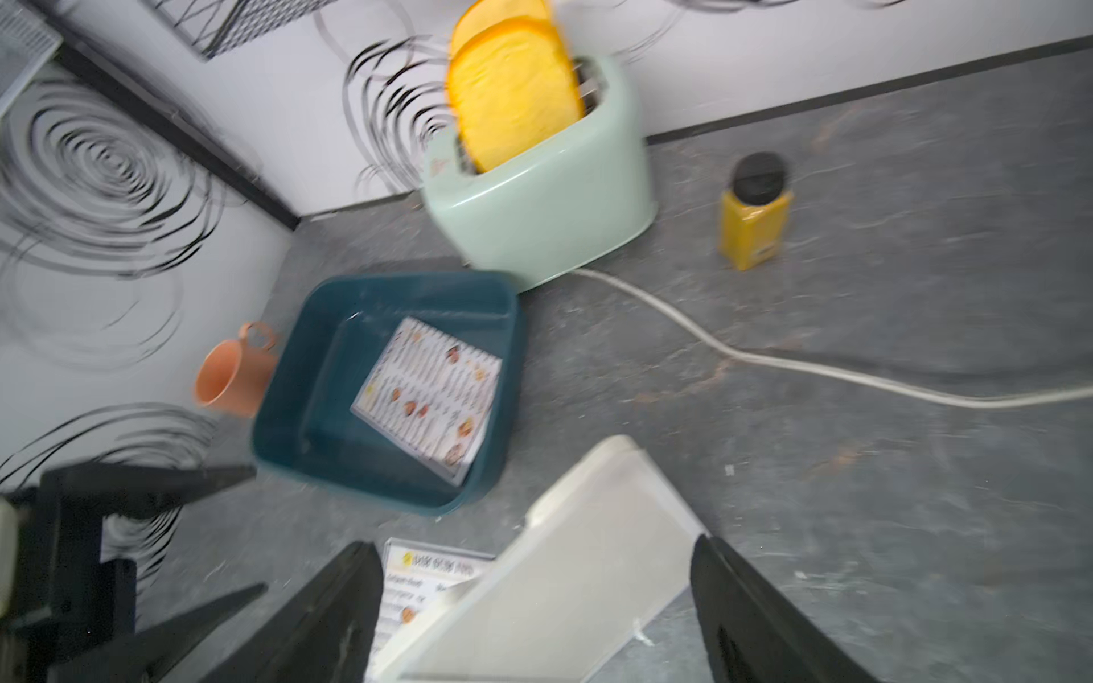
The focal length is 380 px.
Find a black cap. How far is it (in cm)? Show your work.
Pixel: (760, 169)
Endpoints: (759, 152), (759, 205)
Apparent span = 205 - 152 = 53 px
Physical span ≈ 4.2 cm
Depth = focal length · physical span / apparent span = 380 · 4.2 / 53 = 30.1 cm
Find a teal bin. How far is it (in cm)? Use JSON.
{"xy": [309, 437], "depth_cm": 53.0}
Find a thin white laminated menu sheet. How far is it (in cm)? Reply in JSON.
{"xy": [423, 402], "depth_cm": 48.5}
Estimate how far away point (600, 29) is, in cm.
44.1
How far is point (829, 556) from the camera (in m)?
0.293
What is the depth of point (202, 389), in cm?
54.1
